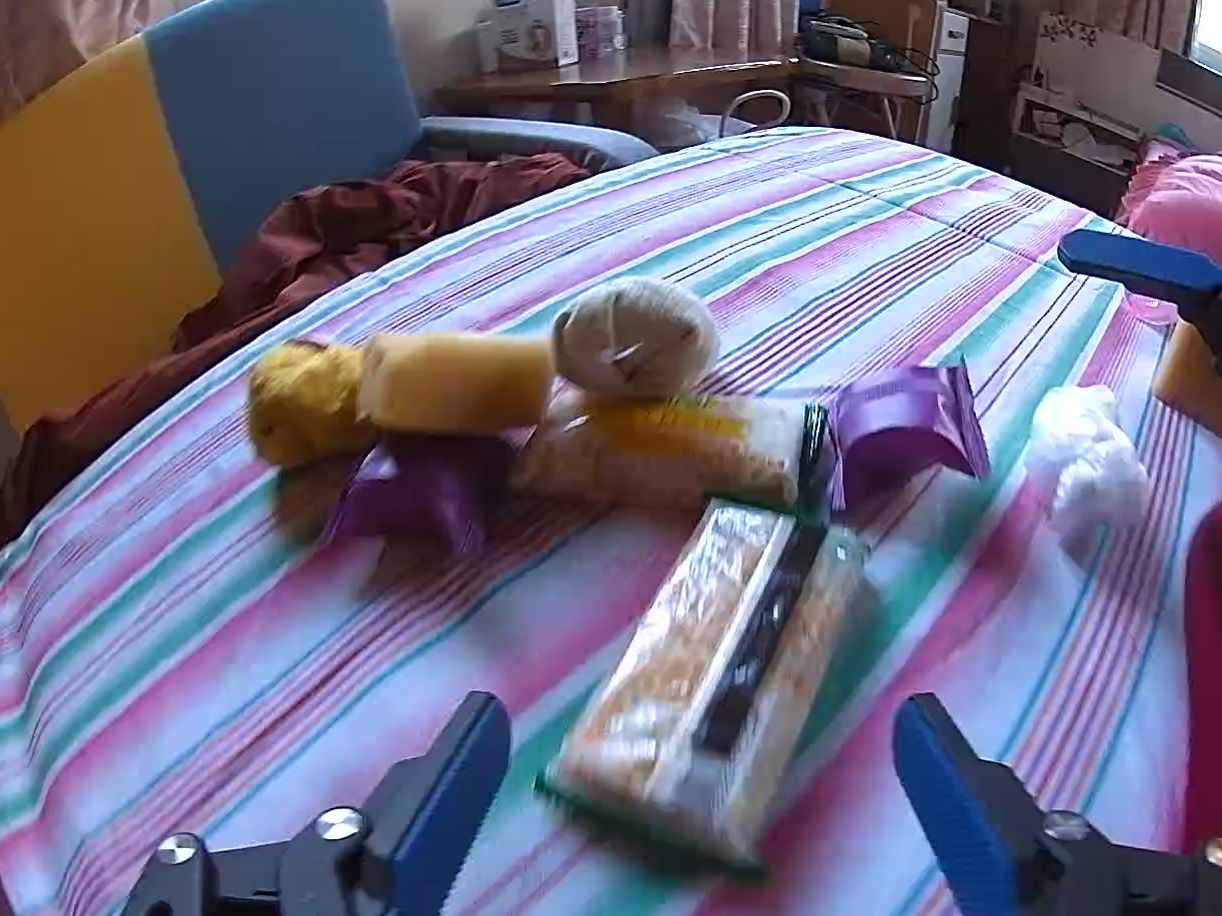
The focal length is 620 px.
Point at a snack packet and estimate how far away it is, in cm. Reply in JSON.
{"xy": [682, 746], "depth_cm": 13.3}
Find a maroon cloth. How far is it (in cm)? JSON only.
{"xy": [327, 236], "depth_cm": 43.4}
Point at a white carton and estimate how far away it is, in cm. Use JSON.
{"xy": [539, 38], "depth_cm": 85.3}
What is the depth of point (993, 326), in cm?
29.5
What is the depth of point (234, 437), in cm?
23.9
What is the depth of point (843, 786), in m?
0.144
